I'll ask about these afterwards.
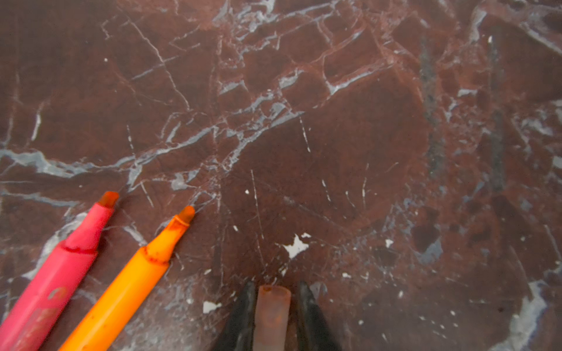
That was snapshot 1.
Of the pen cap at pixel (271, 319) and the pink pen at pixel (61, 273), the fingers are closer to the pen cap.
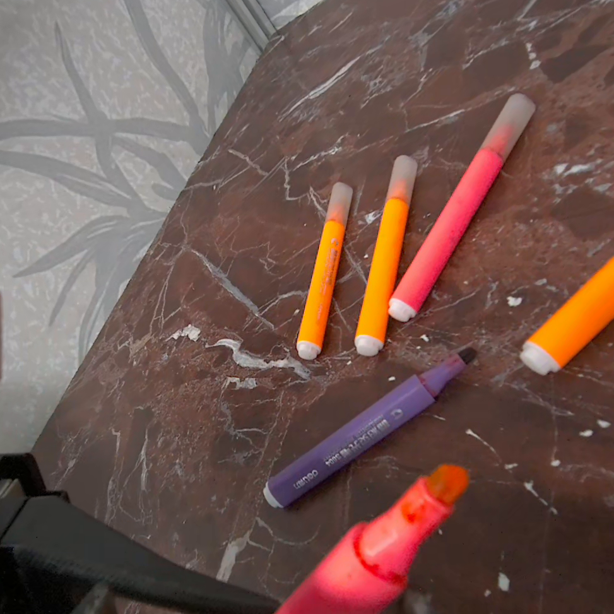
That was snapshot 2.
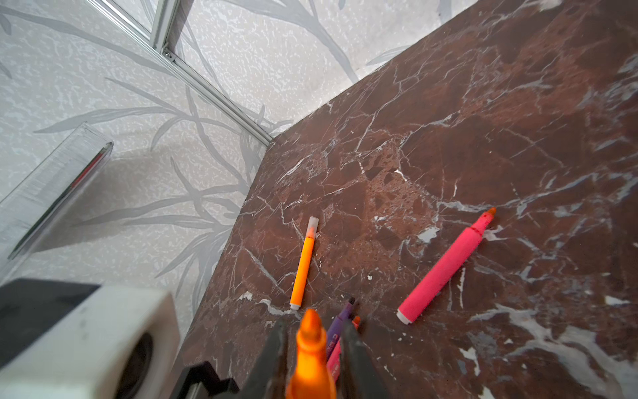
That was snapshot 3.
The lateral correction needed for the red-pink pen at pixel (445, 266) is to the right.
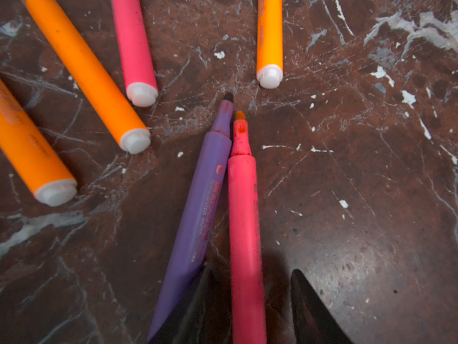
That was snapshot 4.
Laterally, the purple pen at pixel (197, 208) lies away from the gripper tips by 1.0in to the left.
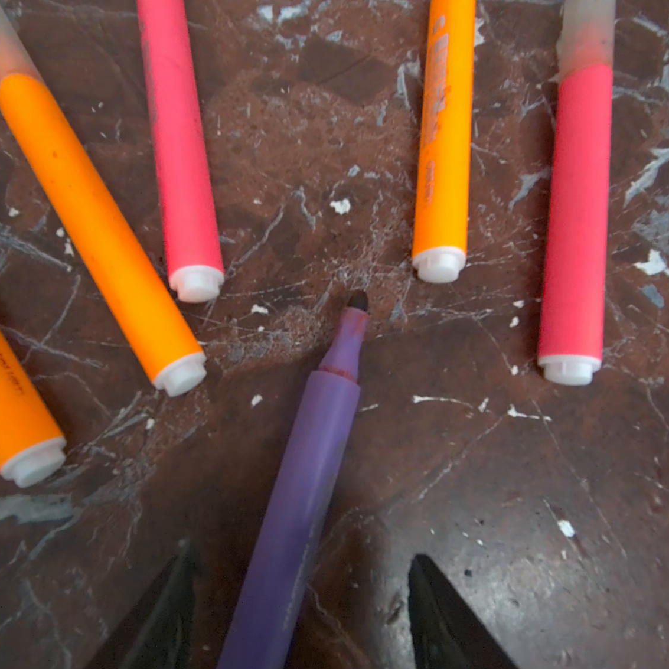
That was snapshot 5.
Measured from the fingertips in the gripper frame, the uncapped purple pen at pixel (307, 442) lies 0.1in to the right, 0.8in up and 0.9in forward.
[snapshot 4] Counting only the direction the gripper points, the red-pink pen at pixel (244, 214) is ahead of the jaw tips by 0.5in.
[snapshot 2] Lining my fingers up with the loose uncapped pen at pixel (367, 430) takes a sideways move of 2.3in to the right.
